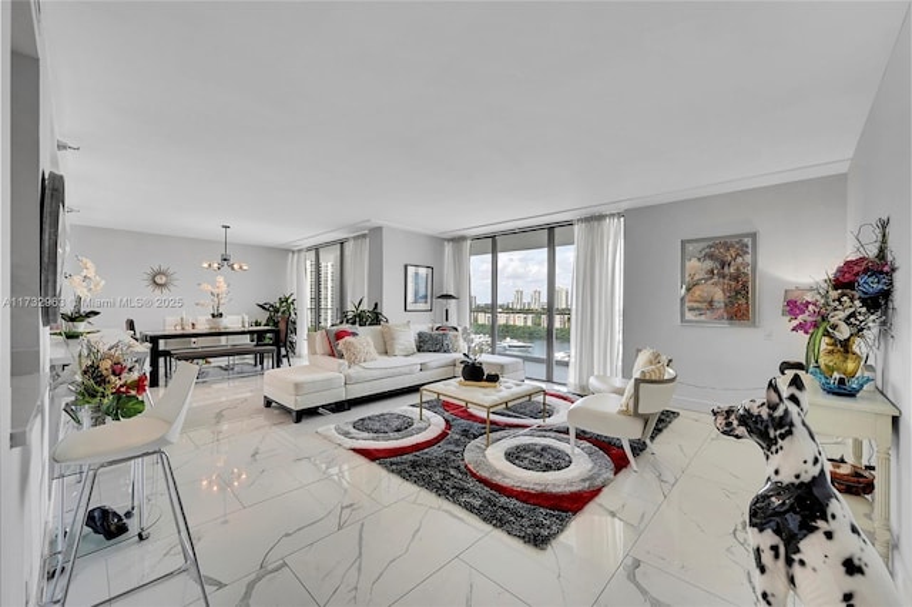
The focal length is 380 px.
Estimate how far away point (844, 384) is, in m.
2.068
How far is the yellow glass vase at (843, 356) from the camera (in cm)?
213.3
